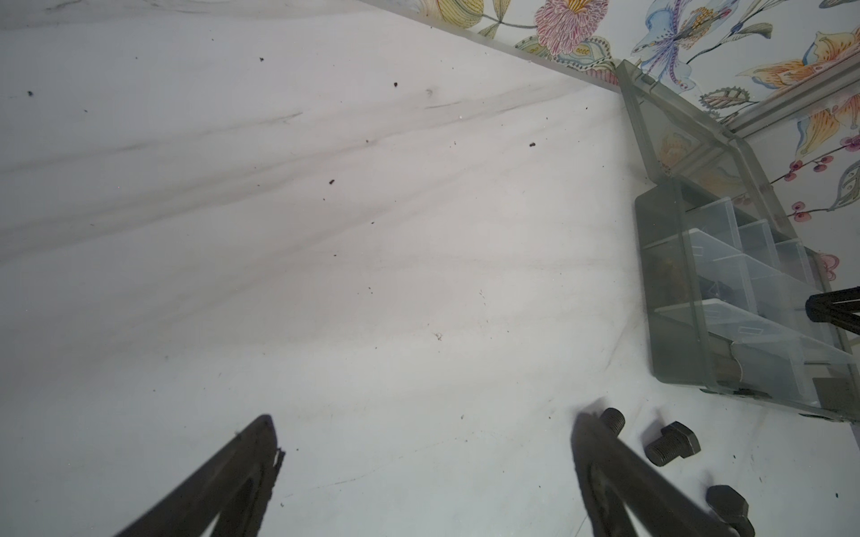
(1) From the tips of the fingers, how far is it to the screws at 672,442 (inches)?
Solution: 10.7
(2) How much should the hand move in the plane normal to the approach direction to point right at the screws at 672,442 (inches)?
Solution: 8.1 right, then 5.9 down
